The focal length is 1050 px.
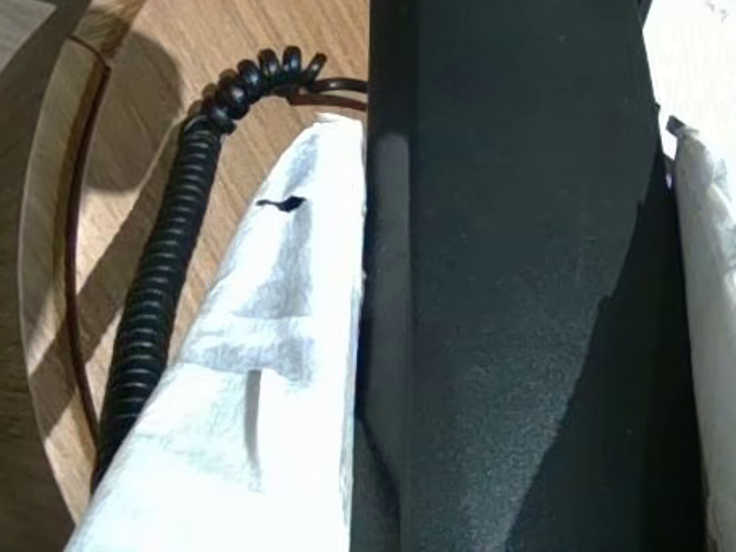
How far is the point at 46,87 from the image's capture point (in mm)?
350

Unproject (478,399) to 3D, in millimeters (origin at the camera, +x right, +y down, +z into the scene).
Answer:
(11, 11, 99)

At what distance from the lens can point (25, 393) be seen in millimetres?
342

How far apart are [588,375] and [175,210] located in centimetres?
28.4

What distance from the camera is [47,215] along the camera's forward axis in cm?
34.9

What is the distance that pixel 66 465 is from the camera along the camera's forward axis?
1.124 ft

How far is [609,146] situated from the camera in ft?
0.38

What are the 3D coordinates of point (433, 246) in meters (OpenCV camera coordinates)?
(0.007, -0.003, 0.104)

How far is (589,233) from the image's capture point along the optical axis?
0.11 m

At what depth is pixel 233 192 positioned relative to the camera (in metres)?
0.39

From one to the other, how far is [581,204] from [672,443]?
0.03 m

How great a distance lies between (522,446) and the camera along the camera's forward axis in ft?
0.32

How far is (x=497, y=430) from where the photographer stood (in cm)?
9.8

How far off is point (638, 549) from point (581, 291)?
26 millimetres

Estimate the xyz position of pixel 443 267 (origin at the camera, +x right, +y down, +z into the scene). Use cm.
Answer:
(0.8, -0.1, 10.4)
